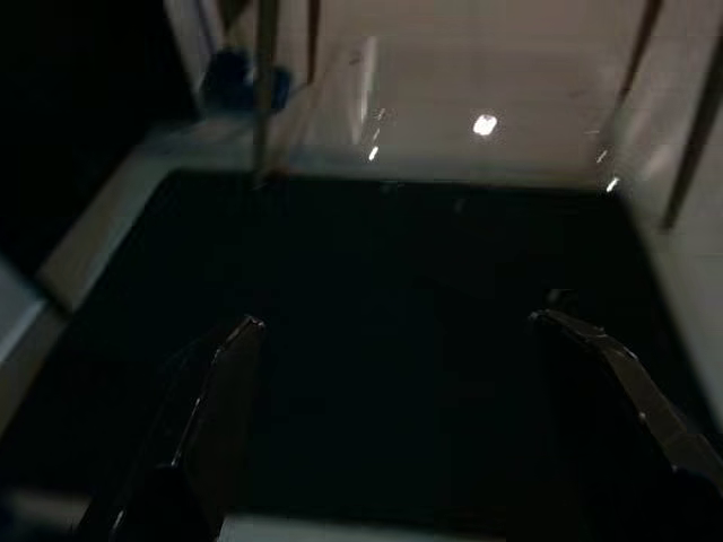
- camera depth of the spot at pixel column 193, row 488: 69 millimetres.
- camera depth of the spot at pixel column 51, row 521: 807 millimetres.
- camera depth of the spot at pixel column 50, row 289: 984 millimetres.
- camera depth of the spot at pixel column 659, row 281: 1052 millimetres.
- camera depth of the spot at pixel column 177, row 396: 75 millimetres.
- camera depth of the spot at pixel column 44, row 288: 973 millimetres.
